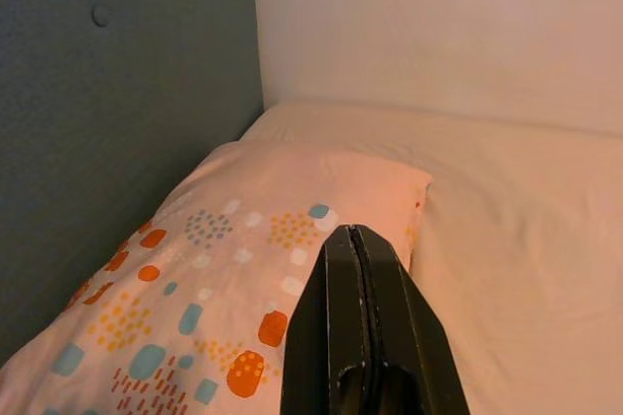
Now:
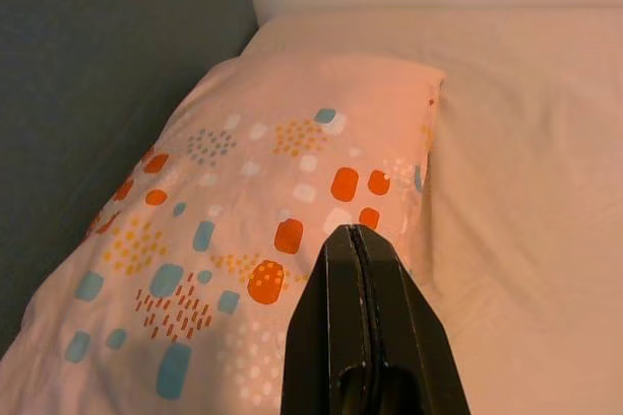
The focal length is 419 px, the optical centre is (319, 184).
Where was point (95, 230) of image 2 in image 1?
[81, 300]
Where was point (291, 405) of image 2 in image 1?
on the gripper
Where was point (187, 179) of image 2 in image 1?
[181, 258]
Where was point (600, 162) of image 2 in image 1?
[570, 279]
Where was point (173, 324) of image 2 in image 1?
[147, 410]
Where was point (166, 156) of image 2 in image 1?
[163, 232]
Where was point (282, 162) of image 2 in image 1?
[273, 253]
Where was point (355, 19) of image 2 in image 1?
[353, 114]
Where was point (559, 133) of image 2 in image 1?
[534, 246]
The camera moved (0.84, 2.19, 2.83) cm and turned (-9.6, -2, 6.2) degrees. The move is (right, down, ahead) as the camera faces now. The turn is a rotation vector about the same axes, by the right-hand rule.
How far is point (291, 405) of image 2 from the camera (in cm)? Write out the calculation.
Match in image 1: it moves with the camera, so can't triangulate
Depth ≈ 6.3 cm
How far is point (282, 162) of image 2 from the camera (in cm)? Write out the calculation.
Match in image 1: (273, 253)
Lens distortion: small
Without the rotation = (273, 253) rotated by (9.6, 2, -6.2) degrees = (292, 186)
Parallax in y = 186 - 162 = 24 px
Pixels from centre = 186 - 184 = 2 px
Depth = (focal length × move down - pixels from centre × move ahead) / parallax = (419 × 2.19 - 2 × 2.83) / 24 = (917.61 - 5.66) / 24 = 911.95 / 24 = 38.0 cm
